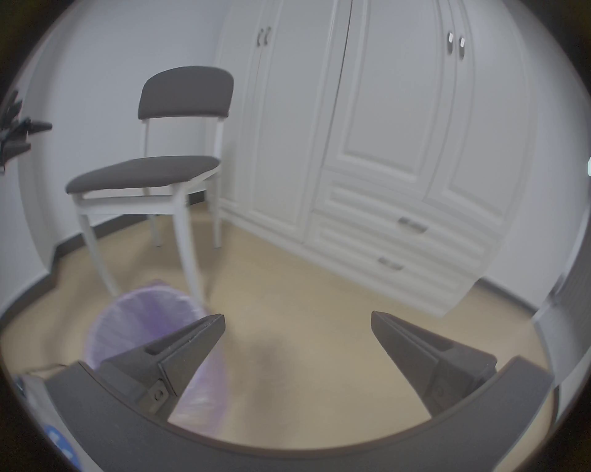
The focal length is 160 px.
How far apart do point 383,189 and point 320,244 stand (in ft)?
1.174

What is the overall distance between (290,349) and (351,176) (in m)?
0.613

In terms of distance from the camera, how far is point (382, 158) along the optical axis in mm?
474

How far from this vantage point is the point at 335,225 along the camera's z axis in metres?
0.662

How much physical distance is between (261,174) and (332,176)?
1.153ft

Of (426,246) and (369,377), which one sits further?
(426,246)

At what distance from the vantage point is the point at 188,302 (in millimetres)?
240

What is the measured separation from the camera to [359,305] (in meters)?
0.598

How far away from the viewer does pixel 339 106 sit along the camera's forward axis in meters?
0.462

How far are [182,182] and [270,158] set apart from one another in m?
0.500

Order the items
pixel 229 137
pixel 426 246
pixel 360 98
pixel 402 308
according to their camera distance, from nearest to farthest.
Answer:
pixel 360 98, pixel 426 246, pixel 402 308, pixel 229 137

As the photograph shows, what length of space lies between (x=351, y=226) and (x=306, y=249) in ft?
0.873

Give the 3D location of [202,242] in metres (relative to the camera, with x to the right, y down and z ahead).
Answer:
(-0.490, 0.030, 0.774)

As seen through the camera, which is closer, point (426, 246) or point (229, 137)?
point (426, 246)

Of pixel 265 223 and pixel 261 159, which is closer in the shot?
pixel 261 159

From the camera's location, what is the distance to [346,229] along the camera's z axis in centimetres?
64.3

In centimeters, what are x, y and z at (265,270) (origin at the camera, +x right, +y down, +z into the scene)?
(-13.1, 15.1, 69.5)

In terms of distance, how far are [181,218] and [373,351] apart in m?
0.669

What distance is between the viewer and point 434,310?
55.8 centimetres

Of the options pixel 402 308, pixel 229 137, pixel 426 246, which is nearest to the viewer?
pixel 426 246

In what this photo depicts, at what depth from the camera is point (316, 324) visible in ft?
1.660

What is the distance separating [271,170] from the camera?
70.4 cm

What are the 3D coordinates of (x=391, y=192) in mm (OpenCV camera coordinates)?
(340, -153, 497)
